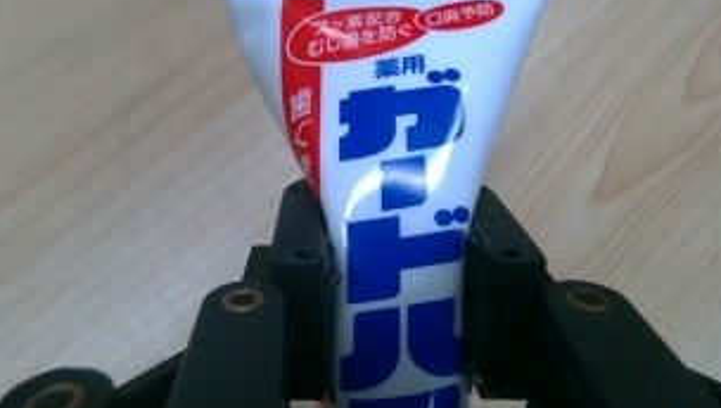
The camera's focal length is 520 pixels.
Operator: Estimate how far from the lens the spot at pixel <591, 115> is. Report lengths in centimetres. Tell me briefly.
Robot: It's about 19 centimetres away.
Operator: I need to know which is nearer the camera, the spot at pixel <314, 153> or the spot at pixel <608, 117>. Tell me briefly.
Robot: The spot at pixel <314, 153>, I think.
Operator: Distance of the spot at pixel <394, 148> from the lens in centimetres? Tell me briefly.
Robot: Roughly 8 centimetres.
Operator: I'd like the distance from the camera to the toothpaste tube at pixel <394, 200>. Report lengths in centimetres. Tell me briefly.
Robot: I'd say 9 centimetres.
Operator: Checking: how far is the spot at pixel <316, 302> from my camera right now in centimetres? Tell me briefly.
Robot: It's roughly 8 centimetres from the lens.
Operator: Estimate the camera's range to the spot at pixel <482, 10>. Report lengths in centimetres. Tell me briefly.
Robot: Estimated at 8 centimetres.
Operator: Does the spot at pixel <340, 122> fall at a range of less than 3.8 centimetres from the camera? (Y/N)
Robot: N
